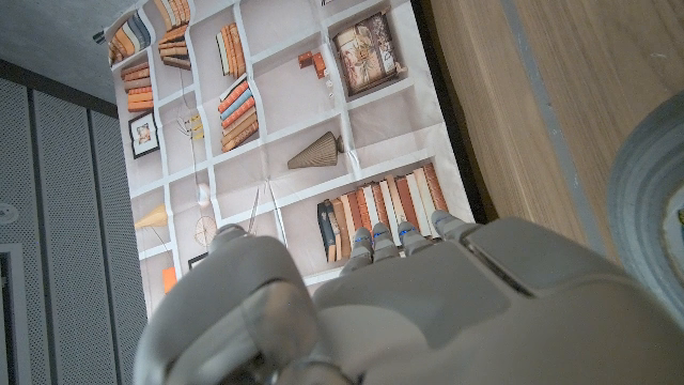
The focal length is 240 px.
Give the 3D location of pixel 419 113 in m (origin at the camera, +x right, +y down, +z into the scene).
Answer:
(0.152, -0.166, 0.472)

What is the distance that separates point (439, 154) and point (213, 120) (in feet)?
1.802

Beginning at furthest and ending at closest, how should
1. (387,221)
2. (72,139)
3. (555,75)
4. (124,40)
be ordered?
(72,139), (124,40), (387,221), (555,75)

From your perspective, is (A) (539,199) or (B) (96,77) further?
(B) (96,77)

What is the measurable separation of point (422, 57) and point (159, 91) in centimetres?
68.5

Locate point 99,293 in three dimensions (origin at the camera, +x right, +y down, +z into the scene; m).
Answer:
(-1.086, 0.365, 1.058)

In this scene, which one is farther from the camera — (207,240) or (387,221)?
(207,240)

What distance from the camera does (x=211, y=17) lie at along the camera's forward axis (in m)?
0.628

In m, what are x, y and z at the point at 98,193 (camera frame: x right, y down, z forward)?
(-1.192, -0.051, 1.156)

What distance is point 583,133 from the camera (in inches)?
8.30

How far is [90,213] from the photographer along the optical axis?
111.0cm

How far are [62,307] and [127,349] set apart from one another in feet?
0.971

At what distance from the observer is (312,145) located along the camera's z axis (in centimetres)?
53.3

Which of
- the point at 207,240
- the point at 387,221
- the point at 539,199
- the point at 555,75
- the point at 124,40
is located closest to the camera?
the point at 555,75

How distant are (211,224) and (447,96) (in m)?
0.603

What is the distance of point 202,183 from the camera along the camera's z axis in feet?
1.944

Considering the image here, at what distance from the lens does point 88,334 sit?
3.281 ft

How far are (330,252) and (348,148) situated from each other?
0.678 feet

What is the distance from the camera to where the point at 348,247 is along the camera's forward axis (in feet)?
1.603

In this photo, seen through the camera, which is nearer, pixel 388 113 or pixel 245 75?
pixel 388 113

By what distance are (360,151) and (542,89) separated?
0.301 m

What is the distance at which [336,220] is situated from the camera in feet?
1.649

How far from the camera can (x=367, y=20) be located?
0.503 metres
